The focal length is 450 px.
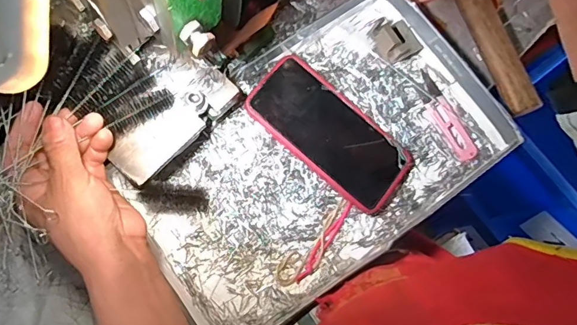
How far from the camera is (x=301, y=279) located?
42.2 centimetres

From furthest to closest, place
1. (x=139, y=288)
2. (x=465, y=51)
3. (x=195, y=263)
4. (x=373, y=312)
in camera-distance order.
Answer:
(x=465, y=51) → (x=195, y=263) → (x=373, y=312) → (x=139, y=288)

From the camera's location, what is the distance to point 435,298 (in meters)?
0.312

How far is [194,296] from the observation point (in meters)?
0.400

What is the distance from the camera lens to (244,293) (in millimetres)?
411

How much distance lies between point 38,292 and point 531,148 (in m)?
0.691

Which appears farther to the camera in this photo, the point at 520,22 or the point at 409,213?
the point at 520,22

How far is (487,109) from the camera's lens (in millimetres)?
481

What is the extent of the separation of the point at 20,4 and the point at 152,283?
0.796 feet

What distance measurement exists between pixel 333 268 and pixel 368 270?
0.031 meters

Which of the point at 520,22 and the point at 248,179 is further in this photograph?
the point at 520,22

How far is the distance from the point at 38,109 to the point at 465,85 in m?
0.400

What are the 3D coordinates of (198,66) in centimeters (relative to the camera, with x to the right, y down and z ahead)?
(-7.7, -8.1, 38.3)

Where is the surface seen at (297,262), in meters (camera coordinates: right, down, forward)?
(0.007, 0.094, 0.425)

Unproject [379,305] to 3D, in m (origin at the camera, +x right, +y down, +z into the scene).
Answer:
(0.065, 0.105, 0.338)

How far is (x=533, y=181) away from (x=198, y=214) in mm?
594

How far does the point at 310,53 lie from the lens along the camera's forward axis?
0.478m

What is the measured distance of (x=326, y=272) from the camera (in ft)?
1.407

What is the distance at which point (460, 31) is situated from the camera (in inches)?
20.21

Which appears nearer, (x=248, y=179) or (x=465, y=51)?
(x=248, y=179)

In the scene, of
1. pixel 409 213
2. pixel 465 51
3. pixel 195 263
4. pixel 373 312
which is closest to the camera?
pixel 373 312

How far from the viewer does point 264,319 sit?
0.409 m

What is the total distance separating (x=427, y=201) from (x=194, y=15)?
1.001ft
